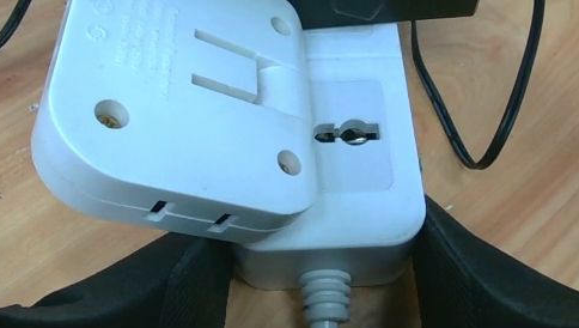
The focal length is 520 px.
From the camera's point of view, is the point at (x=284, y=298) or the point at (x=519, y=143) farther away?

point at (x=519, y=143)

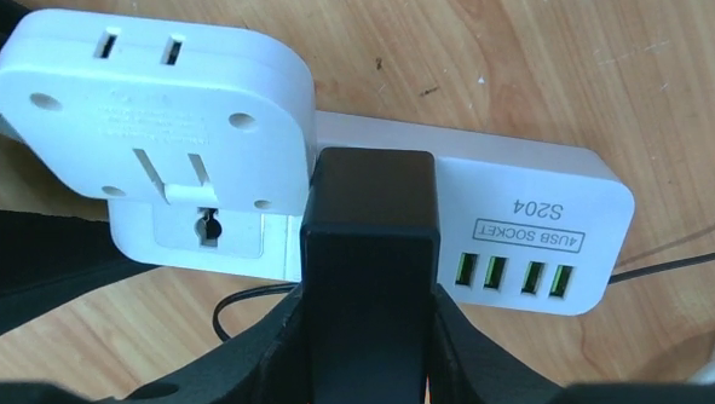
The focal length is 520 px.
From the camera's point of view, is the point at (x=652, y=398) or the point at (x=126, y=107) farther away?

point at (x=126, y=107)

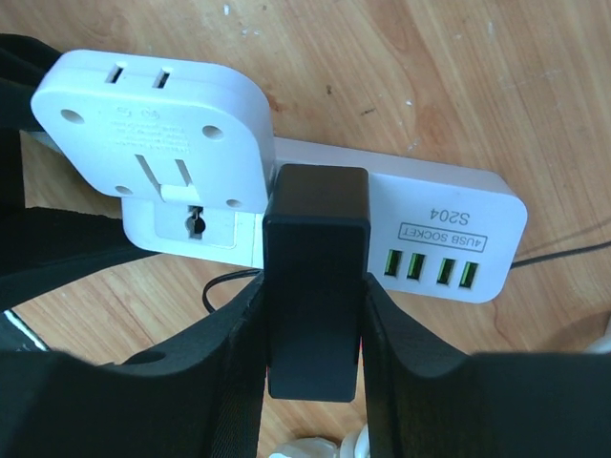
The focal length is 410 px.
From the camera's point of view, is the point at (x=247, y=191) or the point at (x=13, y=173) farther away?

point at (x=13, y=173)

